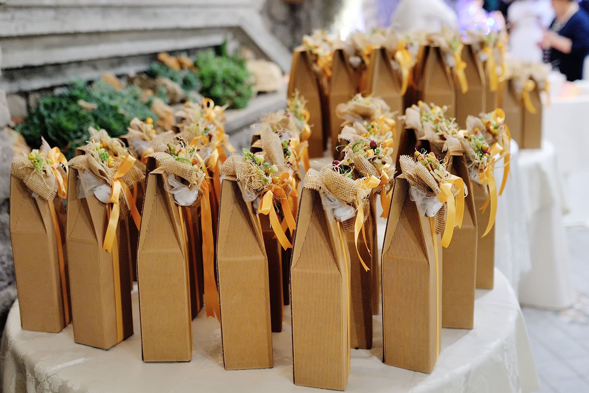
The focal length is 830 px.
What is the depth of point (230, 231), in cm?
144.6
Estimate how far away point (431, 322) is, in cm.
144.3
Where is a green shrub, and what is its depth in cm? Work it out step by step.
Pixel: (78, 119)
Edge pixels: (17, 130), (150, 99)
Span in the image = √((150 - 17)² + (130 - 99)²) = 137 px
Physical span ≈ 43.4 cm
Distance from the camera = focal length · physical span / span in the image = 830 · 43.4 / 137 = 262.9 cm
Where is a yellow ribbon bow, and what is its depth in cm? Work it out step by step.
Pixel: (115, 202)
Edge pixels: (109, 251), (129, 155)
Span in the image = √((129 - 109)² + (251 - 155)²) = 98 px
Physical span ≈ 18.1 cm
Distance from the camera = focal length · physical span / span in the image = 830 · 18.1 / 98 = 153.3 cm
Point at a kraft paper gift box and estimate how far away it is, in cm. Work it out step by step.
Pixel: (410, 286)
Edge pixels: (401, 174), (413, 369)
Span in the image = √((413 - 401)² + (369 - 174)²) = 195 px
Physical span ≈ 33.8 cm
Distance from the camera = focal length · physical span / span in the image = 830 · 33.8 / 195 = 143.9 cm
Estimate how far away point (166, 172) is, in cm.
146.9
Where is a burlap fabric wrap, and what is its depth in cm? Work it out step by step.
Pixel: (424, 185)
Edge pixels: (406, 155), (445, 225)
Span in the image = √((445 - 406)² + (225 - 155)²) = 80 px
Physical span ≈ 13.5 cm
Distance from the camera = focal length · physical span / span in the image = 830 · 13.5 / 80 = 140.1 cm
